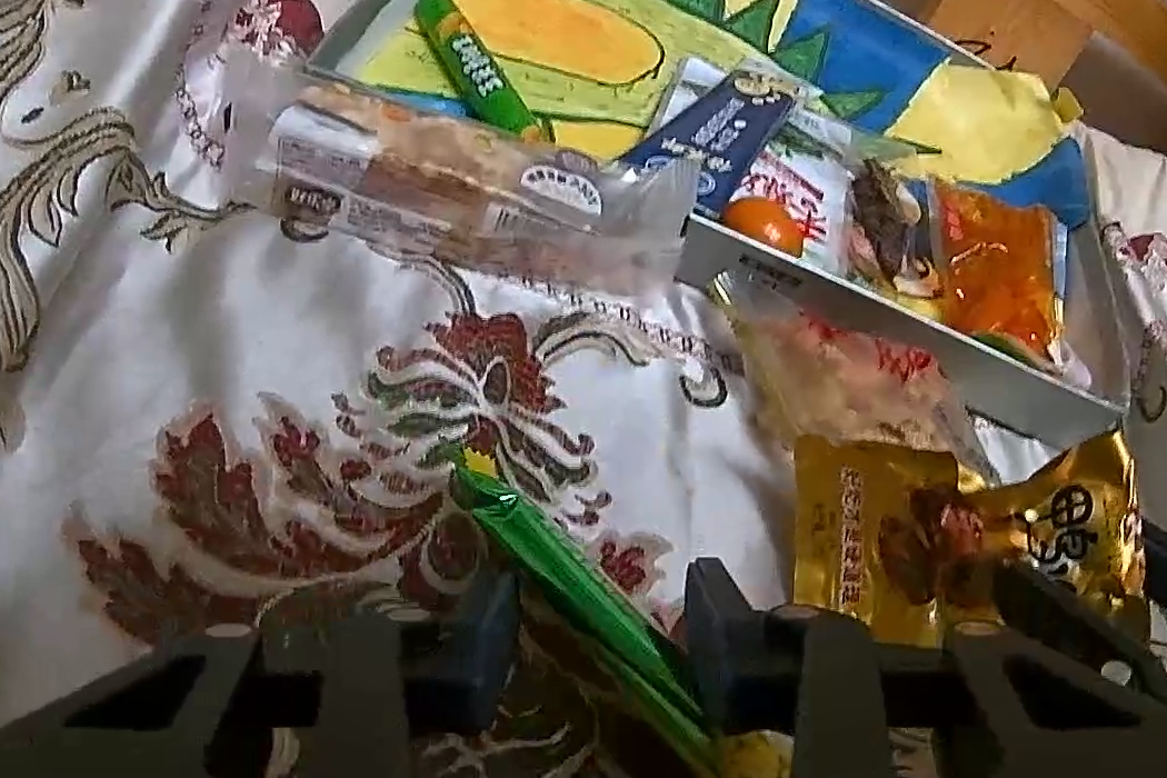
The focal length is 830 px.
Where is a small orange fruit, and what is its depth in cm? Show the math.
Location: (754, 217)
Edge pixels: (730, 204), (804, 237)
Apparent size = sqrt((804 - 730)^2 + (237 - 204)^2) = 81 px
Actual size ≈ 2.9 cm
Depth = focal length * actual size / apparent size = 830 * 2.9 / 81 = 29.7 cm
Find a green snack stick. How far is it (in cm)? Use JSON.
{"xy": [470, 67], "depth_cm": 31.1}
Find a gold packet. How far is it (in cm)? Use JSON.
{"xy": [903, 538], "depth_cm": 20.4}
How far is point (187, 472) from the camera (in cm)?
17.9
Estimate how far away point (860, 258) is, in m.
0.326
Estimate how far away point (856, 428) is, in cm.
24.0
